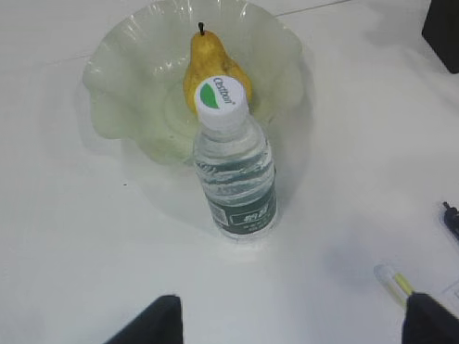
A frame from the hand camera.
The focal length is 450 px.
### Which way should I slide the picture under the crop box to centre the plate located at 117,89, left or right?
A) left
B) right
B) right

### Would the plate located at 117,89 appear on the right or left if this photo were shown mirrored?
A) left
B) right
B) right

